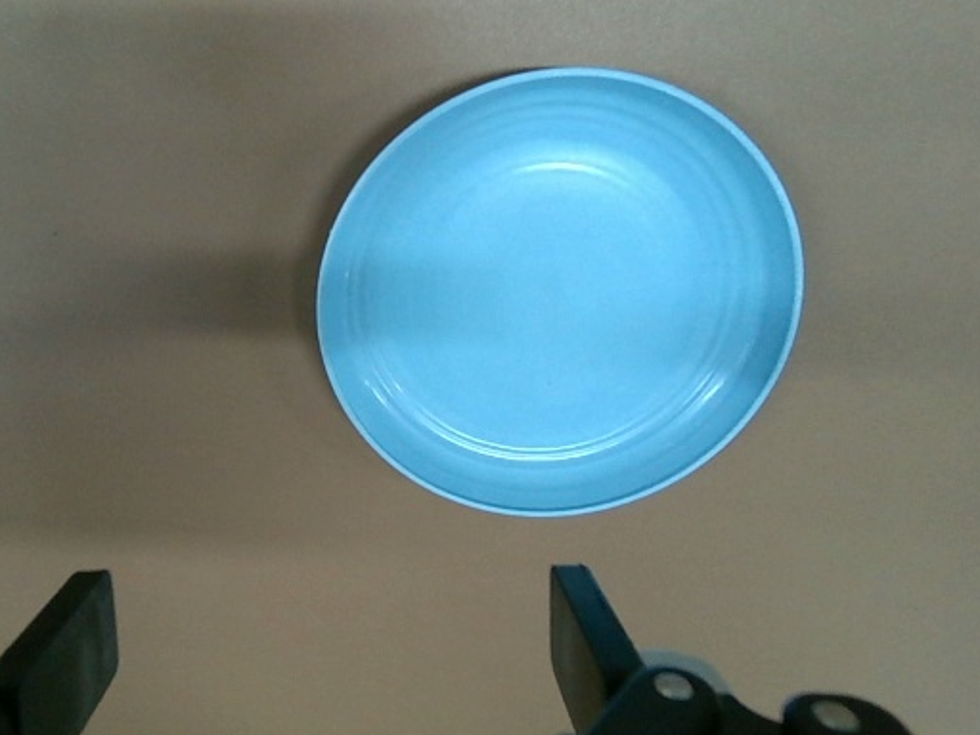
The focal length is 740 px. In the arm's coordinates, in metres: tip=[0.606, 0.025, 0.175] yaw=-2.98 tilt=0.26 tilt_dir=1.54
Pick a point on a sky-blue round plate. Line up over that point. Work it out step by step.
Sky-blue round plate: at (561, 295)
Going straight down, the gripper lands at: (373, 304)
Offset right in the picture ≈ 0.082 m
Offset up in the picture ≈ 0.003 m
Picture right, in the arm's axes = (cos(yaw), sin(yaw)) = (cos(-2.98), sin(-2.98)) = (-0.987, -0.161)
Picture up, in the arm's axes = (-sin(yaw), cos(yaw)) = (0.161, -0.987)
Move = offset right × picture right + offset up × picture up = 0.082 × (-0.987, -0.161) + 0.003 × (0.161, -0.987) = (-0.080, -0.016) m
Target = tip + move = (0.606, 0.025) + (-0.080, -0.016) = (0.526, 0.009) m
Length of the move = √((-0.080)² + (-0.016)²) = 0.082 m
Already lined up (within 0.02 m)? 0.082 ≥ 0.02, so no
